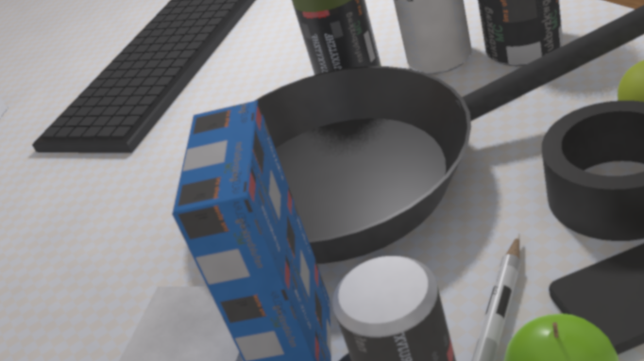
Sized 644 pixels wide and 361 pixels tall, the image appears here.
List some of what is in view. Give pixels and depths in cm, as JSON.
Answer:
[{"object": "bottle", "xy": [330, 8], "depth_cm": 74.5}, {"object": "can", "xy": [429, 3], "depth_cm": 74.5}, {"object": "marker", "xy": [492, 327], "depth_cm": 51.5}]

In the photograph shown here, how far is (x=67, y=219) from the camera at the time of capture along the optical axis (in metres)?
0.764

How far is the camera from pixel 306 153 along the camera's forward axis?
29.12 inches

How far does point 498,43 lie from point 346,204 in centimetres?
22.9

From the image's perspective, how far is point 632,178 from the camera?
1.766 feet

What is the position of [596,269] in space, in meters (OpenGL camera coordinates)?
(0.183, -0.059, -0.538)

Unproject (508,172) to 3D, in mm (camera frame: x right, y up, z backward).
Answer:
(151, 7, -651)

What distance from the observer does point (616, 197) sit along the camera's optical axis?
539mm

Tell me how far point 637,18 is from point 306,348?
0.389 m

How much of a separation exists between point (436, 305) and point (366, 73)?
0.396 m

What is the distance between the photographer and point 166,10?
105.9 centimetres

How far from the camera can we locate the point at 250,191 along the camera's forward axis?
42.0cm

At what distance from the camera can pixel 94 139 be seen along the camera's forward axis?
2.761 ft

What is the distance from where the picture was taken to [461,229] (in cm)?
61.3

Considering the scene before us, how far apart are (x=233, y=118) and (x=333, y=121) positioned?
0.300m
